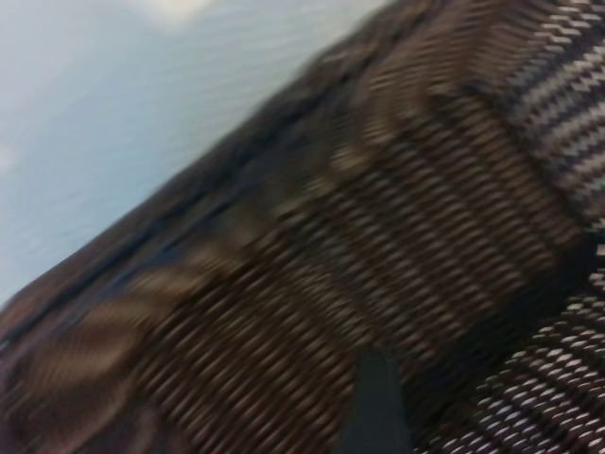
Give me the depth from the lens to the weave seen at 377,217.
about 28.3 cm
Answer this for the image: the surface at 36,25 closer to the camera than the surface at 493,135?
yep
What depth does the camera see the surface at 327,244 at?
about 27.9 cm
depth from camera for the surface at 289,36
about 26.7 cm
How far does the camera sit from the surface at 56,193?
about 25.1 cm
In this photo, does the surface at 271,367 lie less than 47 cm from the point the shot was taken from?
yep
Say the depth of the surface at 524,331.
about 30.6 cm
